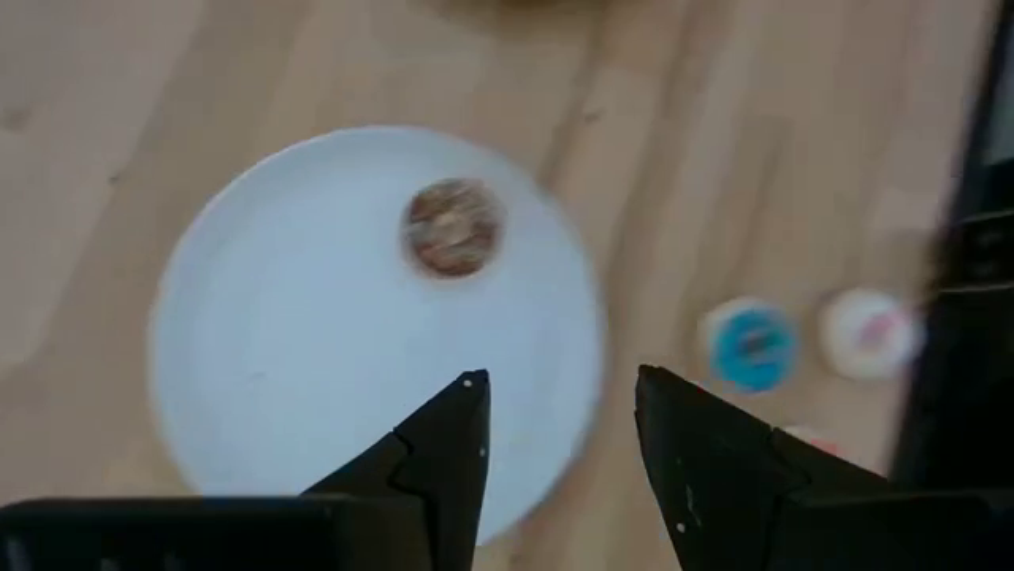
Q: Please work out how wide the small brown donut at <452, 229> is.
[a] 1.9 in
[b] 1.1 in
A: a
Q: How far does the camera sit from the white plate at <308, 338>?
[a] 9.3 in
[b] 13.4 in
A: a
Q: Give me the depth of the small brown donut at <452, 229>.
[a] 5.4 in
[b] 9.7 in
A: b
